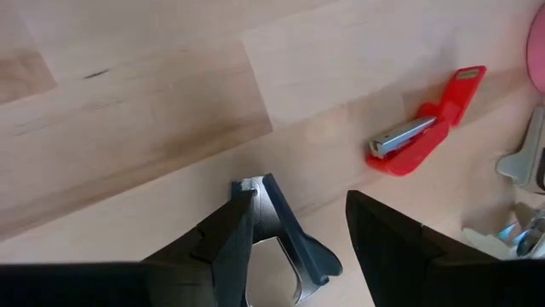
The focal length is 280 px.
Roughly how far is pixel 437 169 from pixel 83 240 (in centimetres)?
17.6

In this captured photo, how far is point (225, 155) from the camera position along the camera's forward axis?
0.119m

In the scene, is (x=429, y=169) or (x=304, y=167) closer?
(x=304, y=167)

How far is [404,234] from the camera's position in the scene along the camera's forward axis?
69mm

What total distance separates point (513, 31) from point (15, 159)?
0.248 metres

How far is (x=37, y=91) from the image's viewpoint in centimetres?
9.8

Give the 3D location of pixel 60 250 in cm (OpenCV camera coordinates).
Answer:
(-8.6, 3.8, 10.8)

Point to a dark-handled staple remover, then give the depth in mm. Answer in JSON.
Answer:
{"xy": [274, 229], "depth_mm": 115}

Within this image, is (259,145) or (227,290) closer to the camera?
(227,290)

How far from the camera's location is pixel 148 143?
0.110 meters

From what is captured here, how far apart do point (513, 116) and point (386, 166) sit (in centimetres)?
10.6

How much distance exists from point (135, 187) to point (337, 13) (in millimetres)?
114

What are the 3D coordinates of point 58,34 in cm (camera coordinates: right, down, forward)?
(-7.7, -4.2, 9.6)

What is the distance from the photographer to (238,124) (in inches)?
4.68

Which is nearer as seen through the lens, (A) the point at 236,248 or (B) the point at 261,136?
(A) the point at 236,248

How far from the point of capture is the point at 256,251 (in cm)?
13.1

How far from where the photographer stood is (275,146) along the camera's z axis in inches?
4.93

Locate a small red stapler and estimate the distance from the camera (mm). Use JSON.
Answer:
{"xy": [422, 128], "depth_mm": 132}

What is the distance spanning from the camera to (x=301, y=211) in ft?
0.441
